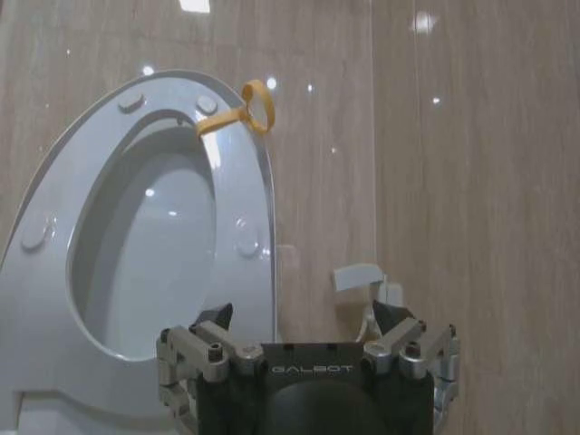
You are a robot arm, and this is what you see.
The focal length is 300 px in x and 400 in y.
### 100 cm — is the point at 189,305 closer than that to the camera? Answer yes or no.
Yes.

### What's the camera's distance to the point at 284,313? (in cm) Just the number.
75.4

### How far does the point at 83,366 lie from the point of view of this shot? (in cm) Just the number.
38.4

### Estimate the distance between the camera and the point at 440,268. (in cm) Just the number.
50.7

